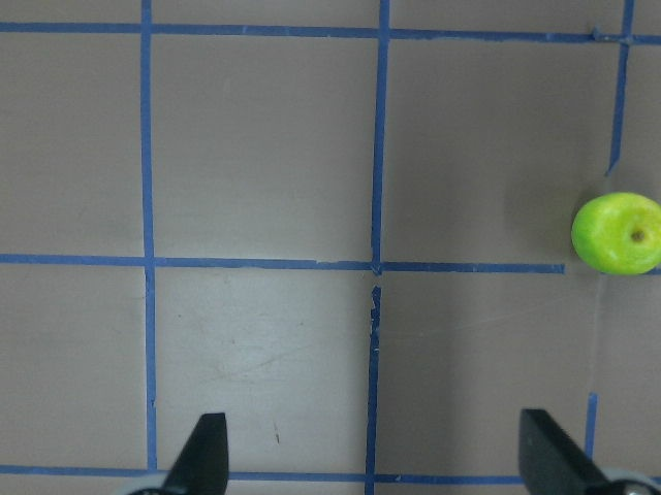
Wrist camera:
How far ahead of the fingertips is the apple at x=616, y=229, measured along the gripper's pointing direction?
[A] 49 cm [B] 29 cm
=> B
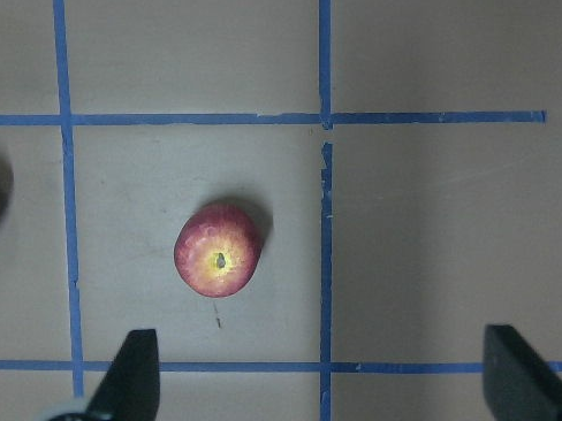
How far ahead of the fingertips is the apple at x=218, y=249, measured along the gripper's pointing direction?
[A] 16 cm [B] 27 cm
=> B
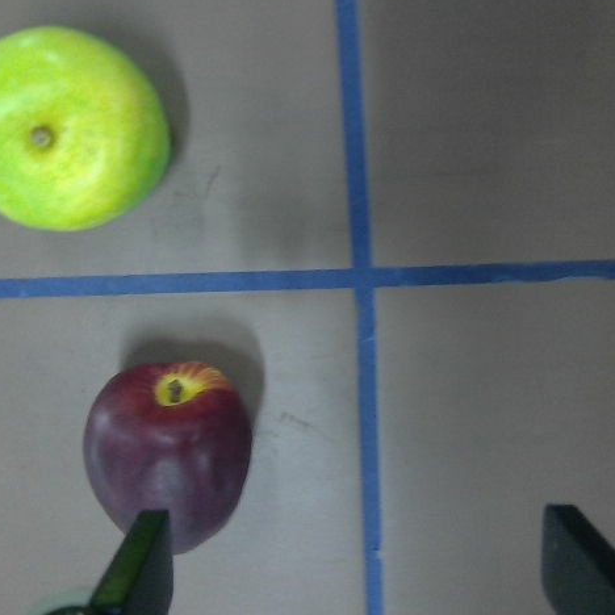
How far ahead of the fingertips is the apple at x=58, y=125, measured along the gripper's pointing direction?
[A] 7 cm [B] 14 cm
=> A
